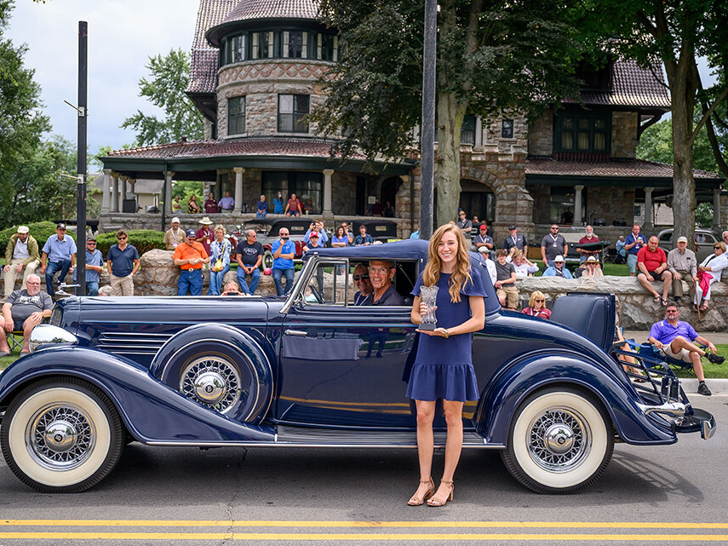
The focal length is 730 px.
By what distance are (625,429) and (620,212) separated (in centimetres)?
3573

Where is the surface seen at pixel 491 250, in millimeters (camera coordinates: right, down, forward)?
(3053, -551, 17638)

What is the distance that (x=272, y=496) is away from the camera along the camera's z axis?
5477 mm

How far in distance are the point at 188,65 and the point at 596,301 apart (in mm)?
59755

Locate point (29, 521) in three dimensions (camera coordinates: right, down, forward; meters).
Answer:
(-2.18, 1.62, 4.75)

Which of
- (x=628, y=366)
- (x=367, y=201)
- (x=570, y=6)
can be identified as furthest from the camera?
(x=367, y=201)

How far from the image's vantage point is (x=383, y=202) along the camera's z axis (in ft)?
123

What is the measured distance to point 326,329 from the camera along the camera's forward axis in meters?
5.75

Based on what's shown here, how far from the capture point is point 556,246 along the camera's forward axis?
59.9ft

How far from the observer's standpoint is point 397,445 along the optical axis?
546cm

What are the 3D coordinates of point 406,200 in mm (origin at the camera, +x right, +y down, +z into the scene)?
(1975, -3365, 34199)

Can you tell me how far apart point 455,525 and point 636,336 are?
34.3ft

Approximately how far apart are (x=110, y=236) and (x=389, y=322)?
18829mm

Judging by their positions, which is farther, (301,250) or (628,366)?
(301,250)

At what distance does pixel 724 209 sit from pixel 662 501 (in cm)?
3826

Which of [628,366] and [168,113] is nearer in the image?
[628,366]

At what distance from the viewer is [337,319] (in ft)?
18.9

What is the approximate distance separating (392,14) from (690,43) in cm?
916

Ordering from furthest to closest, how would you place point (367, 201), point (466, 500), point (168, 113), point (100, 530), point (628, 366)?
point (168, 113) → point (367, 201) → point (628, 366) → point (466, 500) → point (100, 530)

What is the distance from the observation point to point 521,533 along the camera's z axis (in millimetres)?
4793

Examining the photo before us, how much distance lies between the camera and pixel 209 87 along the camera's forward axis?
39165 mm

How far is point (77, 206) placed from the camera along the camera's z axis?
1288cm

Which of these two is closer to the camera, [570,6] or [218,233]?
[218,233]
